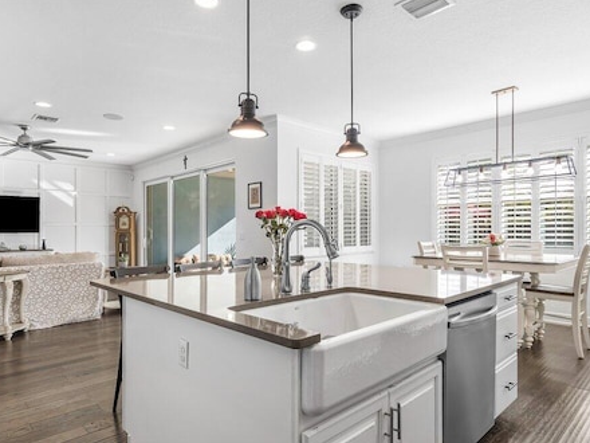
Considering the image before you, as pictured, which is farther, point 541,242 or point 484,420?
point 541,242

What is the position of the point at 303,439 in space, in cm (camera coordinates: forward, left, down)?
(112, -2, 63)

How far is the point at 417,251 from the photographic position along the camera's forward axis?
20.0 feet

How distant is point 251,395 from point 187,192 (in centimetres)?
645

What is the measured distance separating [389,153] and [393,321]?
17.9 ft

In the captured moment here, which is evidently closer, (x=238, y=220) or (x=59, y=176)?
(x=238, y=220)

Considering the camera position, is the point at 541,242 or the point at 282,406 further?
the point at 541,242

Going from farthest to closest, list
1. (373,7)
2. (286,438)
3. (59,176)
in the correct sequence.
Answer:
1. (59,176)
2. (373,7)
3. (286,438)

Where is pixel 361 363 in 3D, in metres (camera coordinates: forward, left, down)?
(1.24, -0.21, 0.45)

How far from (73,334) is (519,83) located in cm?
544

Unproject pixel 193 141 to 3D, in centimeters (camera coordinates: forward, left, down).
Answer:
(652, 167, -130)

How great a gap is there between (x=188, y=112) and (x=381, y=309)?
391 cm

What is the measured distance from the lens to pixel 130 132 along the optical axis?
5923mm

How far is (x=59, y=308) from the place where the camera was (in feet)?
15.4

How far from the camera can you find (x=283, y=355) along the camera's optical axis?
3.77 ft

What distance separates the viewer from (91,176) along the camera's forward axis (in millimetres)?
8403

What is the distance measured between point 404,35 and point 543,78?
184cm

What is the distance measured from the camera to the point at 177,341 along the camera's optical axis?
1603mm

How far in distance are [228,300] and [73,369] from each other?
2433 mm

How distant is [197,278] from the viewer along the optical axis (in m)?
2.32

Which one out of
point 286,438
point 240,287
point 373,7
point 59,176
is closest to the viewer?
point 286,438

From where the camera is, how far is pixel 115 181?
28.7ft

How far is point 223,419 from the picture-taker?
53.3 inches
